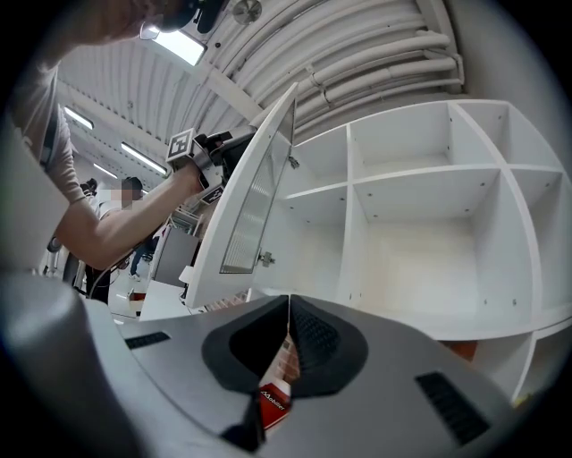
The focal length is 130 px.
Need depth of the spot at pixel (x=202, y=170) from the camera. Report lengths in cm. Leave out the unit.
21.9
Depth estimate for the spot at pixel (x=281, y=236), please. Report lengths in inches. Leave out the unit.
20.0
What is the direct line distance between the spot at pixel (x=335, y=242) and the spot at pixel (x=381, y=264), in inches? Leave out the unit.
7.4
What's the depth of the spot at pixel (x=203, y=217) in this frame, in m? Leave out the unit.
2.689
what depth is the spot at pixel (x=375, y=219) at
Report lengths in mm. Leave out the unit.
436
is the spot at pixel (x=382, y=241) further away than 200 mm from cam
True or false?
true
